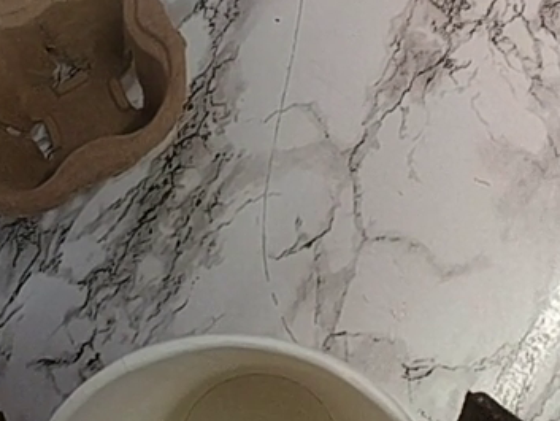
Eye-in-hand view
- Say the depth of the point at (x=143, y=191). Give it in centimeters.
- 22.6 centimeters
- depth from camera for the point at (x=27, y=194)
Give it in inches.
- 7.1 inches
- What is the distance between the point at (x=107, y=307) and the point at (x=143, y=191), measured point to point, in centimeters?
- 5.2 centimeters
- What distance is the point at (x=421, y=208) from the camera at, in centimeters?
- 22.1 centimeters
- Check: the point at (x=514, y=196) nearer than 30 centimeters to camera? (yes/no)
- yes
